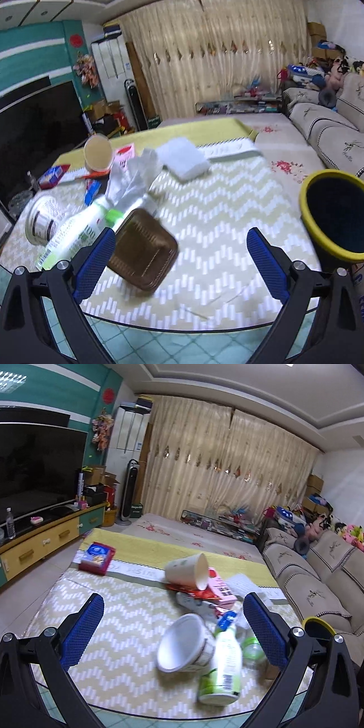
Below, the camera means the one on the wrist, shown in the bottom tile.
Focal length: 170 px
A gripper closing on the paper cup at pixel (188, 571) needs an opening of about 6.9 cm.
The camera sees the paper cup at pixel (188, 571) at a depth of 34.6 cm.
The length of the paper cup at pixel (188, 571) is about 9.9 cm.
The camera sees the red-and-blue snack packet at pixel (97, 557) at a depth of 37.6 cm.
